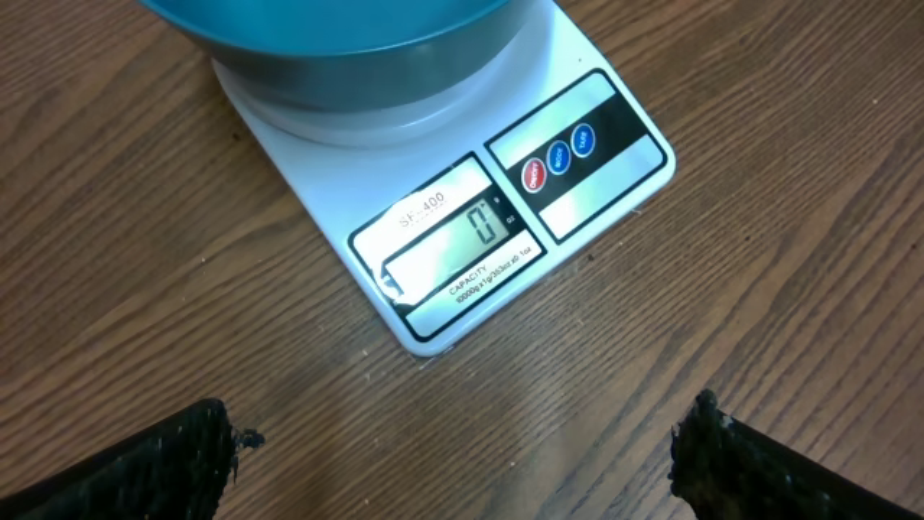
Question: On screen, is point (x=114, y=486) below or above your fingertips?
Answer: Below

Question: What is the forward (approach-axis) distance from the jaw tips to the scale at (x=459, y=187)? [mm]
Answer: 127 millimetres

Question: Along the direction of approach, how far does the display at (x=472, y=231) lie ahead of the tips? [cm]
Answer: 11.7 centimetres

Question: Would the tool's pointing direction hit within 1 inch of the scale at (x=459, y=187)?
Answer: Yes

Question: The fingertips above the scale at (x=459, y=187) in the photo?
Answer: No

